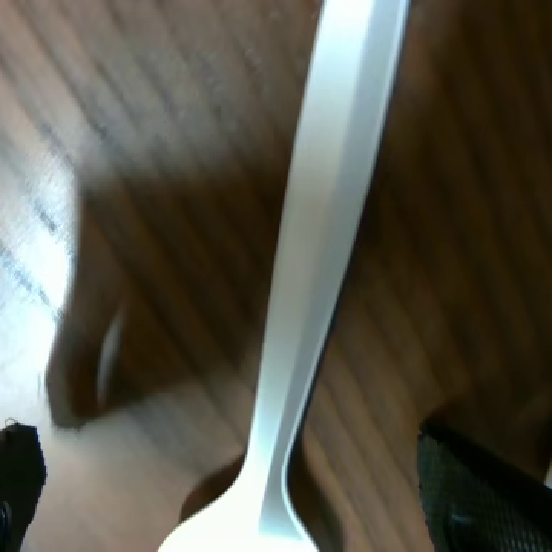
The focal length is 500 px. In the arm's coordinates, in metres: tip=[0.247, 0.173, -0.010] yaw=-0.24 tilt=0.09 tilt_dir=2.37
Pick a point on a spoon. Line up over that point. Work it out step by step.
Spoon: at (249, 520)
Where the gripper would land: (220, 440)
Error right in the picture ≈ 0.006 m
Error up in the picture ≈ -0.014 m
Picture right, in the arm's axes = (cos(yaw), sin(yaw)) = (cos(-0.24), sin(-0.24)) = (0.971, -0.238)
Picture up, in the arm's axes = (-sin(yaw), cos(yaw)) = (0.238, 0.971)
Move = error right × picture right + error up × picture up = 0.006 × (0.971, -0.238) + (-0.014) × (0.238, 0.971) = (0.002, -0.015) m
Goal = tip + move = (0.247, 0.173) + (0.002, -0.015) = (0.249, 0.158) m
Length of the move = √(0.002² + (-0.015)²) = 0.015 m
Lined up to begin with (within 0.02 m)? 0.015 < 0.02, so yes
